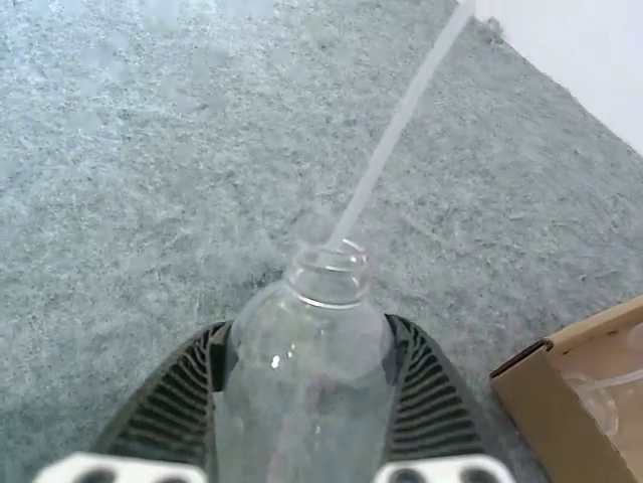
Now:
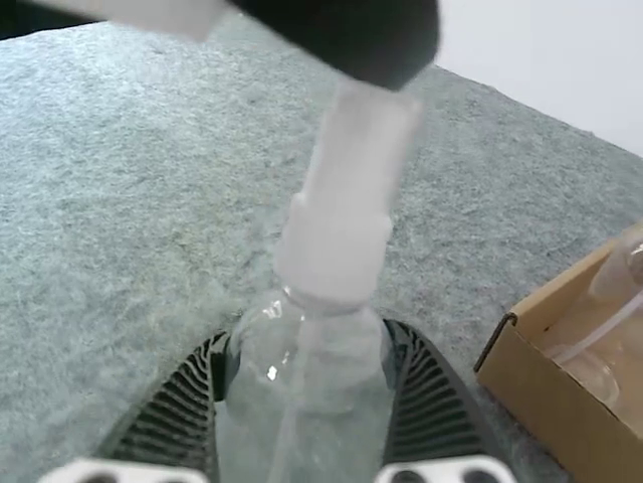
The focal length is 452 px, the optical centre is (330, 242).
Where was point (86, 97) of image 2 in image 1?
[158, 0]
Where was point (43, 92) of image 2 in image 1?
out of view
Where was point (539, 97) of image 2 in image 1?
[609, 112]
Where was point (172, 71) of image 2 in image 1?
out of view
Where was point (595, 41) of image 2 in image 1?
out of view
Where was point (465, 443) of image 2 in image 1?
on the gripper
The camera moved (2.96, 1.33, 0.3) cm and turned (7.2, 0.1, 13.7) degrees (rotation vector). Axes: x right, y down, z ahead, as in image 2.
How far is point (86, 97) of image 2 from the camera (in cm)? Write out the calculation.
Same point in image 1: (158, 0)
Lens distortion: small
Without the rotation = (158, 0) rotated by (-7.2, -0.1, -13.7) degrees = (122, 112)
Parallax in x = 122 - 86 = 36 px
Pixels from centre = 122 - 330 = -208 px
Depth = (focal length · move right - pixels from centre · move ahead) / parallax = (452 · 2.96 - (-208) · 0.3) / 36 = (1337.92 - (-62.4)) / 36 = 1400.32 / 36 = 38.9 cm
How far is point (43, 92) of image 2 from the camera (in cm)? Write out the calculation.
Same point in image 1: out of view, so can't triangulate
Depth ≈ 40.1 cm
